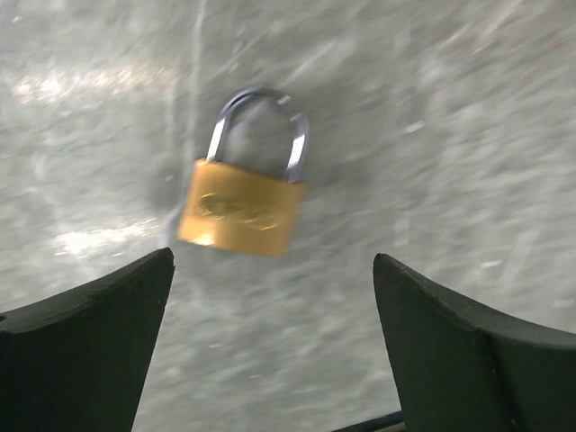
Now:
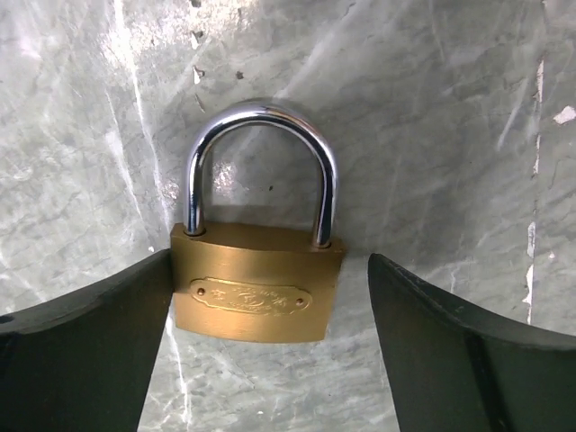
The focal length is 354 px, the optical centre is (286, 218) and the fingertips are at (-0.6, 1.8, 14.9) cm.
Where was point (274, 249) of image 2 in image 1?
[262, 176]
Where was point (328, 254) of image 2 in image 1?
[295, 186]
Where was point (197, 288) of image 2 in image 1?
[204, 202]
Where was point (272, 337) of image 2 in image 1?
[248, 248]
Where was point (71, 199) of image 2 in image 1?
[122, 130]
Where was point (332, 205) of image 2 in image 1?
[300, 158]
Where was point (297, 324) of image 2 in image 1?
[268, 239]
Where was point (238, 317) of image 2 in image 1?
[228, 228]
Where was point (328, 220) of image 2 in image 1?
[296, 166]
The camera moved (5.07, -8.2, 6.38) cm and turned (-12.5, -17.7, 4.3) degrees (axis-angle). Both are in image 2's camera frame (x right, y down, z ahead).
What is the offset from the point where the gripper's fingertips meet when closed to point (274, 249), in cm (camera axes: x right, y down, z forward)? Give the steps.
In image 1: (262, 176)
Lens distortion: small
Without the rotation = (262, 176) rotated by (12.5, 17.7, -4.3) degrees = (369, 89)
Disparity in y = 89 - 249 = -160 px
Pixels from centre = 89 - 218 = -129 px
Depth = (focal length * move down - pixels from centre * move ahead) / disparity = (354 * (-8.2) - (-129) * 6.38) / (-160) = (-2902.8 - (-823.02)) / (-160) = -2079.78 / (-160) = 13.0 cm
Right of the camera = (x - centre x) * depth / focal length = (274 - 286) * 13.0 / 354 = -0.4 cm
Down from the camera = (y - centre y) * depth / focal length = (249 - 218) * 13.0 / 354 = 1.1 cm
Offset = (right, down, depth) - fingertips = (-0.4, 1.1, 13.0) - (-0.6, 1.8, 14.9) = (0.2, -0.7, -1.9) cm
Between the fingers? no
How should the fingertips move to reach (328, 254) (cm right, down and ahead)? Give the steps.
In image 1: (295, 186)
Lens distortion: small
Without the rotation = (295, 186) rotated by (12.5, 17.7, -4.3) degrees = (407, 95)
Disparity in y = 95 - 254 = -159 px
Pixels from centre = 95 - 218 = -123 px
Depth = (focal length * move down - pixels from centre * move ahead) / disparity = (354 * (-8.2) - (-123) * 6.38) / (-159) = (-2902.8 - (-784.74)) / (-159) = -2118.06 / (-159) = 13.3 cm
Right of the camera = (x - centre x) * depth / focal length = (328 - 286) * 13.3 / 354 = 1.6 cm
Down from the camera = (y - centre y) * depth / focal length = (254 - 218) * 13.3 / 354 = 1.4 cm
Offset = (right, down, depth) - fingertips = (1.6, 1.4, 13.3) - (-0.6, 1.8, 14.9) = (2.2, -0.4, -1.6) cm
Between the fingers? maybe
